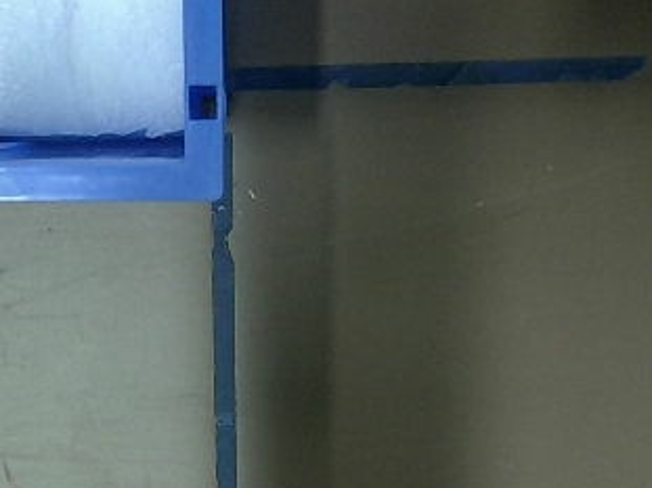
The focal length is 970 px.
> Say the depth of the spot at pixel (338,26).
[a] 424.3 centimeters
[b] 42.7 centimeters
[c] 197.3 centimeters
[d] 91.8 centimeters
b
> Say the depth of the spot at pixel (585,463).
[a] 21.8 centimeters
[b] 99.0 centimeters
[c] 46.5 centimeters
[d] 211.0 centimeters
c
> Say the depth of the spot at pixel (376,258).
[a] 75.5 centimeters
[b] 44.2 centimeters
b
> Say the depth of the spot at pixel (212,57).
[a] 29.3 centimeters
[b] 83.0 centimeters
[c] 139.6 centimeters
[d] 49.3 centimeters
a
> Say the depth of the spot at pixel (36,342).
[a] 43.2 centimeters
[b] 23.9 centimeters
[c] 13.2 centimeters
a
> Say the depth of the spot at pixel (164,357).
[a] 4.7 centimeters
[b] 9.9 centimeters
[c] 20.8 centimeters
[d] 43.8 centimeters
d
